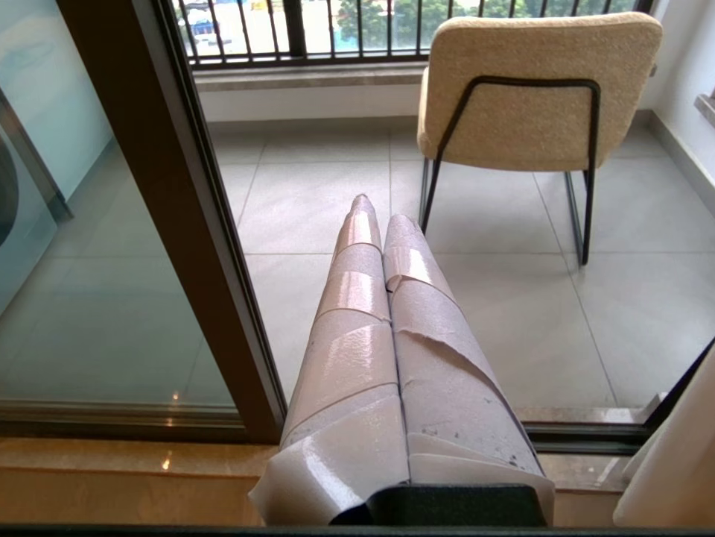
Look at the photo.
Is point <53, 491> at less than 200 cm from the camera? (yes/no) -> yes
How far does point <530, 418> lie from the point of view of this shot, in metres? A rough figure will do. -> 1.29 m
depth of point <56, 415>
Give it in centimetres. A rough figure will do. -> 119 cm
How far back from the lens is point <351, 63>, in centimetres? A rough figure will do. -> 222 cm
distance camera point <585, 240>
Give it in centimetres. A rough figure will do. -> 161 cm
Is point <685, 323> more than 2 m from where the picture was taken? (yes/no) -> no
